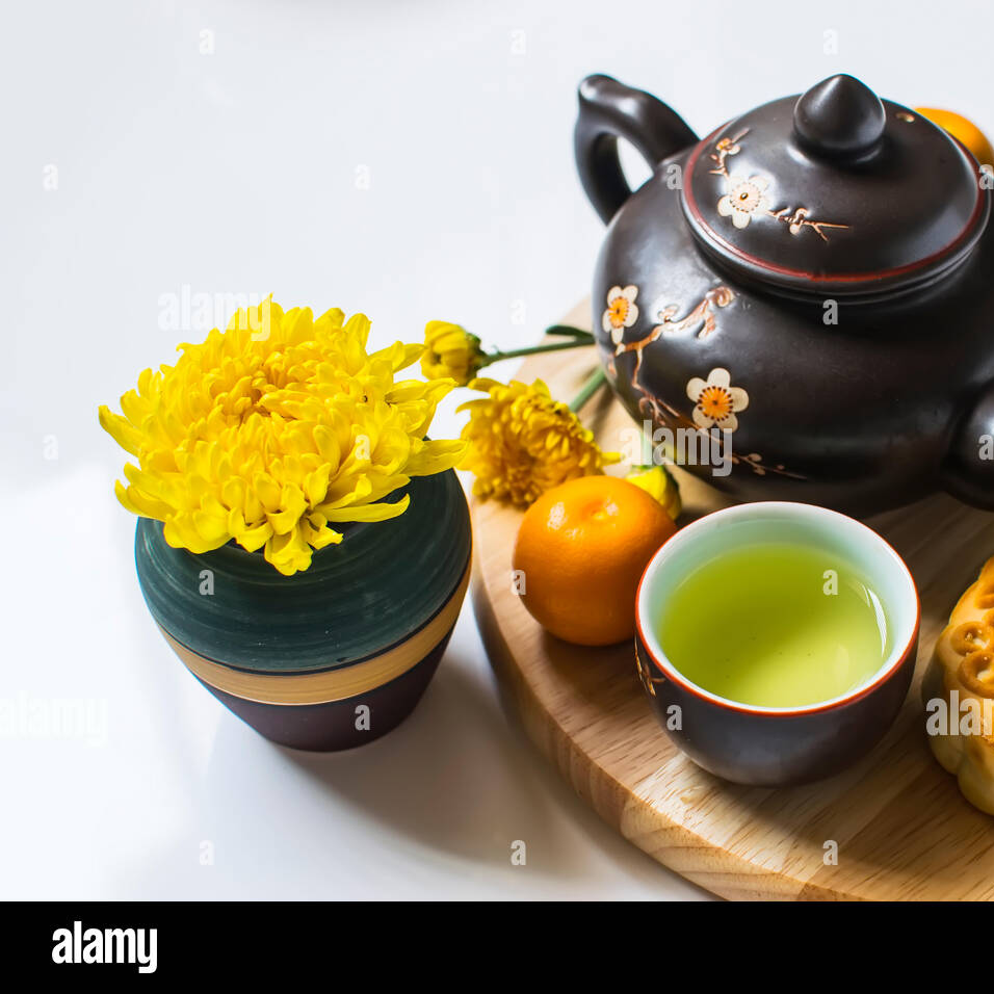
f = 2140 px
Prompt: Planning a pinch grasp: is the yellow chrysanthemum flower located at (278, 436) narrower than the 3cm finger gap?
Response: nope

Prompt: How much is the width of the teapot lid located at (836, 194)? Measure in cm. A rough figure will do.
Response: 7cm or so.

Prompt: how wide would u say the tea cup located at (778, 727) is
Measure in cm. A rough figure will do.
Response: I'd say 6cm.

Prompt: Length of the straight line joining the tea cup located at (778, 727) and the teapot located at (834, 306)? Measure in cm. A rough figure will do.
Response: approx 10cm

